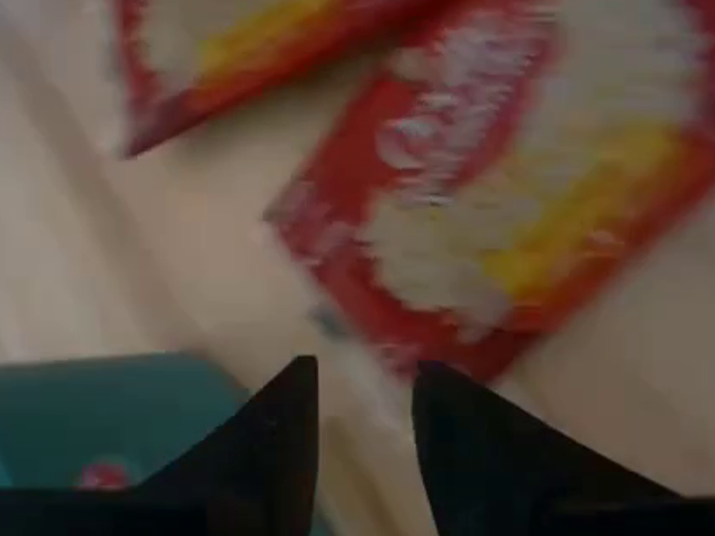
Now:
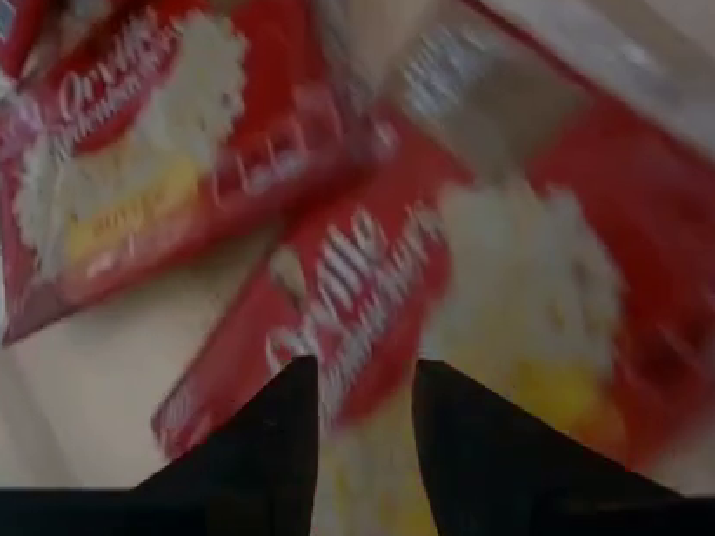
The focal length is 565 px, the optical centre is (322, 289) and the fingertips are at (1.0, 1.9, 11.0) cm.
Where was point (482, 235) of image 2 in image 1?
[596, 18]
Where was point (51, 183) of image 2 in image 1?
[176, 11]
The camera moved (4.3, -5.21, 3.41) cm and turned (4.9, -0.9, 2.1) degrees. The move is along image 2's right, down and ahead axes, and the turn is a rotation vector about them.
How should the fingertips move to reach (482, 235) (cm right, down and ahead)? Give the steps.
Same point in image 1: (596, 18)
Lens distortion: small
Corrected for the turn = (596, 18) rotated by (-4.9, 0.9, -2.1) degrees = (588, 64)
Shift in y = 64 - 235 = -171 px
Pixels from centre = 64 - 289 = -225 px
Depth = (focal length * move down - pixels from centre * move ahead) / shift = (565 * (-5.21) - (-225) * 3.41) / (-171) = (-2943.65 - (-767.25)) / (-171) = -2176.4 / (-171) = 12.7 cm
Right of the camera = (x - centre x) * depth / focal length = (482 - 322) * 12.7 / 565 = 3.6 cm
Down from the camera = (y - centre y) * depth / focal length = (235 - 289) * 12.7 / 565 = -1.2 cm
From the fingertips = (right, down, depth) - fingertips = (3.6, -1.2, 12.7) - (1.0, 1.9, 11.0) = (2.6, -3.1, 1.7) cm
Would the fingertips close on that exact spot? no
